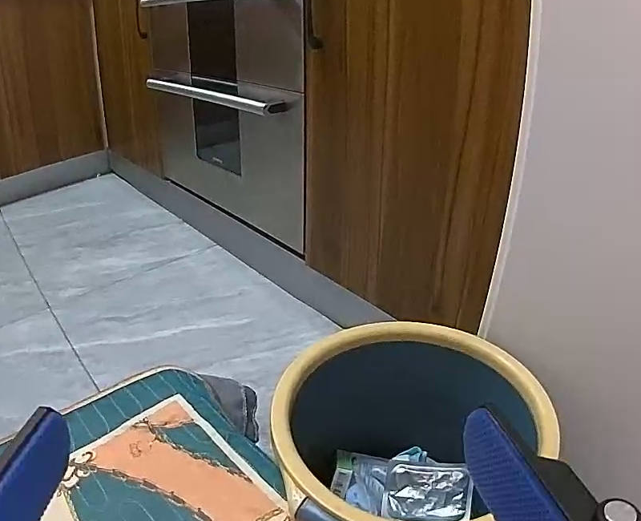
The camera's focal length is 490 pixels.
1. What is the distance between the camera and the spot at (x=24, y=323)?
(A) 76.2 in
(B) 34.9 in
B
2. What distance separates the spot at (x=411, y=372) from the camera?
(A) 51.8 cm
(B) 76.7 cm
A
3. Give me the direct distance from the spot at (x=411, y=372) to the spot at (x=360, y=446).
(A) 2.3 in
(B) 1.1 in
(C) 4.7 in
C
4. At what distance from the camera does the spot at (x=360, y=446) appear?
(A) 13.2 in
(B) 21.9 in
B
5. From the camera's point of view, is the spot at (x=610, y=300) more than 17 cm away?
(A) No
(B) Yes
B
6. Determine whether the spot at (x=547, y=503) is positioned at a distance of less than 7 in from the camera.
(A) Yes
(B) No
A
